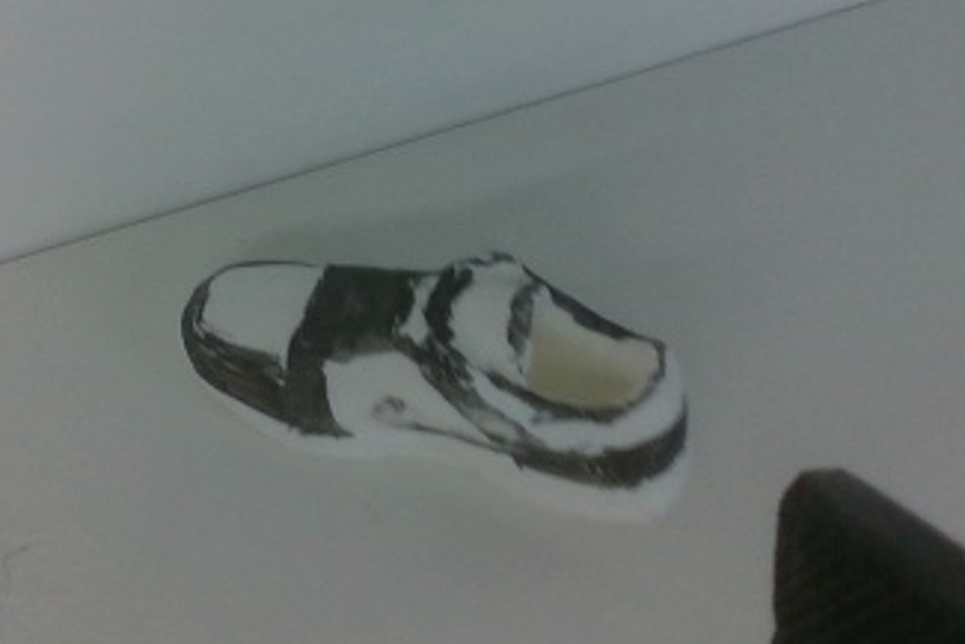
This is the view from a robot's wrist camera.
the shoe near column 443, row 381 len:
16.6 cm
